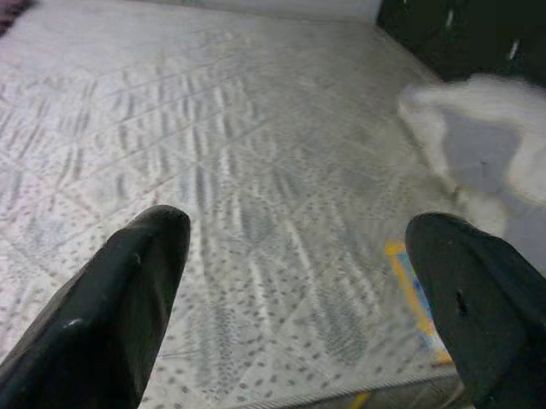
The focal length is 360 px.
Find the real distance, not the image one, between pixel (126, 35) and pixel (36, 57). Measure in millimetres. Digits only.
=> 260
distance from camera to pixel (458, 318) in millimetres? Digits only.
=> 78
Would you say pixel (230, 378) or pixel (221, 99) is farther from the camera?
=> pixel (221, 99)
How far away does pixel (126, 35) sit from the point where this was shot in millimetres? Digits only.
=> 1007
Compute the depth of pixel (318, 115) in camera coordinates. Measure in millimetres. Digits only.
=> 842
